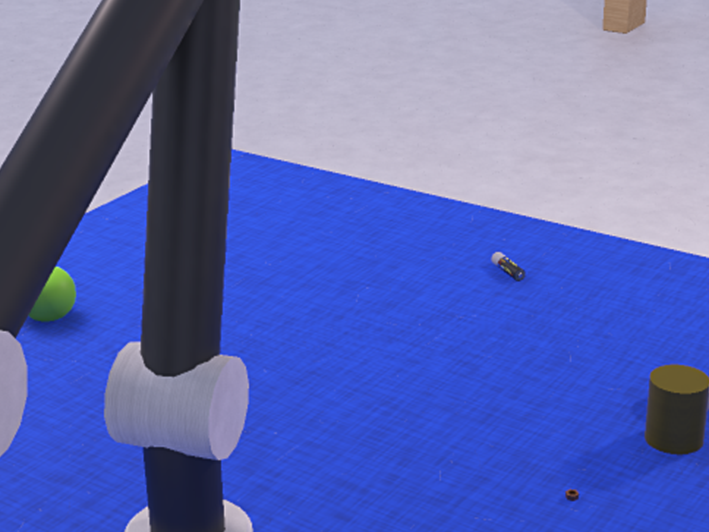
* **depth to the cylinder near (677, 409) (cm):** 120
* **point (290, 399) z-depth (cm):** 131
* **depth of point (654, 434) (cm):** 122
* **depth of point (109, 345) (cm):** 141
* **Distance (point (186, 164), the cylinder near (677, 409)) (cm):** 49
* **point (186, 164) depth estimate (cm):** 96
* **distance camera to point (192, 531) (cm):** 104
